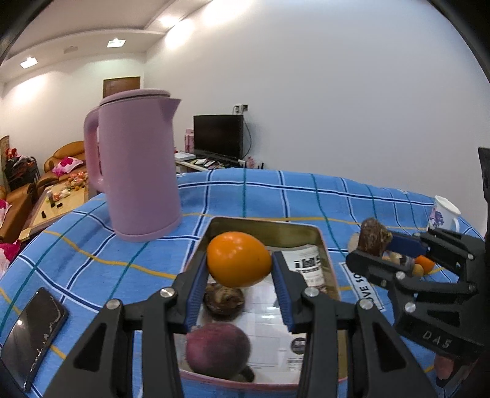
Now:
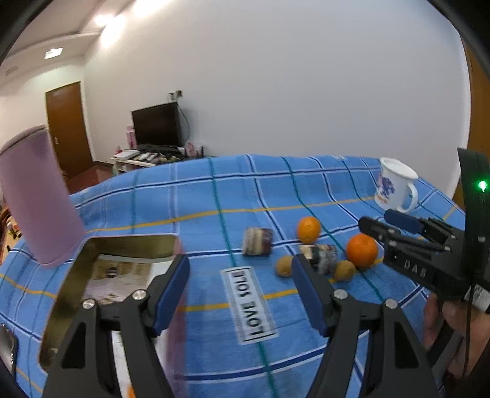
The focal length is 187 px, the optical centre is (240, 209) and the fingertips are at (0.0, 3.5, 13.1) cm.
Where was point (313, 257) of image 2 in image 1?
[402, 258]
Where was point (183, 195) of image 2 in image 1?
[293, 199]
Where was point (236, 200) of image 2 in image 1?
[335, 212]
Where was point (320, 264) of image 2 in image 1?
[406, 263]
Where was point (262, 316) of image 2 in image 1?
[374, 296]
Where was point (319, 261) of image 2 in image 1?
[405, 261]
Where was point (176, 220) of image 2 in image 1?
[289, 219]
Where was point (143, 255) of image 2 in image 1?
[268, 243]
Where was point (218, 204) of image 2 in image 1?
[323, 212]
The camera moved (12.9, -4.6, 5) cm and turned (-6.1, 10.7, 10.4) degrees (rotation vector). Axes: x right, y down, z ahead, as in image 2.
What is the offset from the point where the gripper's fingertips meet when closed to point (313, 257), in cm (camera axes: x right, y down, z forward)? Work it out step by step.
In image 1: (402, 258)
Lens distortion: significant, but it mostly cancels in the depth
With the camera's turn undone = (402, 258) rotated by (6.1, -10.7, -10.4) degrees = (351, 210)
Parallax in y = 210 - 257 = -47 px
Pixels from centre = 210 - 209 = 1 px
Depth = (focal length * move down - pixels from centre * move ahead) / parallax = (187 * (-4.6) - 1 * 5) / (-47) = (-860.2 - 5) / (-47) = -865.2 / (-47) = 18.4 cm
Right of the camera ~ 7.8 cm
Down from the camera ~ 5.1 cm
Offset = (right, down, depth) - fingertips = (7.8, 5.1, 18.4) - (0.0, 3.5, 13.1) = (7.8, 1.6, 5.3) cm
Between the fingers? no
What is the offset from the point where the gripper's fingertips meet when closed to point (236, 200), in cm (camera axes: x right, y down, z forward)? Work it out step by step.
In image 1: (335, 212)
Lens distortion: too large to triangulate
Estimated depth ~ 32.7 cm
Right of the camera = (x - centre x) * depth / focal length = (236 - 240) * 32.7 / 187 = -0.7 cm
Down from the camera = (y - centre y) * depth / focal length = (200 - 209) * 32.7 / 187 = -1.6 cm
Offset = (right, down, depth) - fingertips = (-0.7, -1.6, 32.7) - (0.0, 3.5, 13.1) = (-0.7, -5.1, 19.6) cm
Between the fingers? no
